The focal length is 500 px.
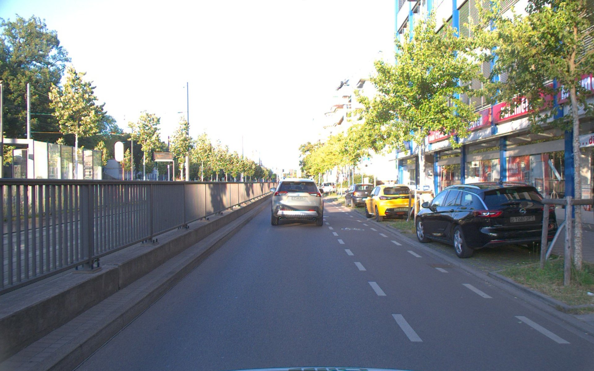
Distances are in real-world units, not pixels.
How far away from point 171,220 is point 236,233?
5149 millimetres

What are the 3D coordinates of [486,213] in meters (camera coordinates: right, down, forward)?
(3.56, 0.57, 9.66)

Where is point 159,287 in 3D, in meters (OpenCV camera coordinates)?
(-1.85, 1.31, 6.49)

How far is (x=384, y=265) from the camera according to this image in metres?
9.42

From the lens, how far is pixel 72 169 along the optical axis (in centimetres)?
2382

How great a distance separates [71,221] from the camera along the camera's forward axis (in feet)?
17.1

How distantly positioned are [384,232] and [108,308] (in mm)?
11824

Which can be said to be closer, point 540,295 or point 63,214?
point 63,214

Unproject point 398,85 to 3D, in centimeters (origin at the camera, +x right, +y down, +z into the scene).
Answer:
(317, -304, 1635)

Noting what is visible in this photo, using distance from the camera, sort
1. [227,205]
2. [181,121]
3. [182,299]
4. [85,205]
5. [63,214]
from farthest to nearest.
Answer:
1. [181,121]
2. [227,205]
3. [182,299]
4. [85,205]
5. [63,214]

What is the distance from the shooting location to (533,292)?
709cm

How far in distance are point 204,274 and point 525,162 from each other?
15.0 meters

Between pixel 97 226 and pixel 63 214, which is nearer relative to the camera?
pixel 63 214

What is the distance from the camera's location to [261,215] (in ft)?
75.0

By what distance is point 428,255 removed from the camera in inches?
435

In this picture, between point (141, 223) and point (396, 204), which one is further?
point (396, 204)

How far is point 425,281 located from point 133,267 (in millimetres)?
4447

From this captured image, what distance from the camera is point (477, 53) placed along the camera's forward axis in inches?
319

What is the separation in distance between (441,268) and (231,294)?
14.3 feet

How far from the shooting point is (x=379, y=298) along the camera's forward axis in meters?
6.75

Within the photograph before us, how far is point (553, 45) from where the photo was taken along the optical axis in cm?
718

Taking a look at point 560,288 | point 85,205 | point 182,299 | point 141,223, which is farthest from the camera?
point 141,223

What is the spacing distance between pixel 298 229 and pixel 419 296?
9840mm
